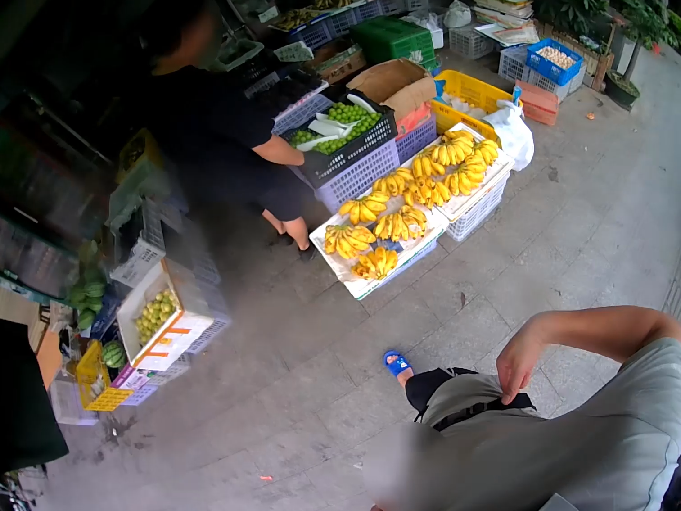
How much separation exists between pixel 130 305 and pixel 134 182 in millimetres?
939

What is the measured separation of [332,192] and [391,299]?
0.660 metres

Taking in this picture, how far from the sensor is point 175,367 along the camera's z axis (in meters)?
1.597

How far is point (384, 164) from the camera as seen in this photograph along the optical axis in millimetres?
1377

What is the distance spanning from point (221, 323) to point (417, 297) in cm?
126.1

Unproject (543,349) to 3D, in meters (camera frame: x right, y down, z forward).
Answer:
(1.067, 0.493, 1.116)

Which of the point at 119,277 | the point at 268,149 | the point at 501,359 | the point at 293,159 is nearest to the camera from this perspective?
the point at 501,359

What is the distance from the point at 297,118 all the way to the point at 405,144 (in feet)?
2.225

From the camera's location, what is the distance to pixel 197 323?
1.344m

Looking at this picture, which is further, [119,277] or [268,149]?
[119,277]

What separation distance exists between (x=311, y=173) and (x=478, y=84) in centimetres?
141.4

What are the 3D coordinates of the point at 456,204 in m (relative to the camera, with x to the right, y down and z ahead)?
(0.570, -0.253, 1.274)

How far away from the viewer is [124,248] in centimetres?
140.7

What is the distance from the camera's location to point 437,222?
4.167 feet

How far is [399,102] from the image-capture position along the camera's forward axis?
1.303 m

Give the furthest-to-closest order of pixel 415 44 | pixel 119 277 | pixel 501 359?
pixel 415 44, pixel 119 277, pixel 501 359

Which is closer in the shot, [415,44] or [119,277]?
[119,277]

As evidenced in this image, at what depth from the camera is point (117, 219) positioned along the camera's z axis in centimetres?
139.3

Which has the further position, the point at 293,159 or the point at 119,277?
the point at 119,277

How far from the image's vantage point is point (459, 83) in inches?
63.71

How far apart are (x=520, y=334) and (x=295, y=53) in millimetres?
1848

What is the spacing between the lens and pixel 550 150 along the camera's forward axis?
4.749 feet

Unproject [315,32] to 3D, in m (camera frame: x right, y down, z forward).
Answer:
(-0.222, -1.957, 1.848)
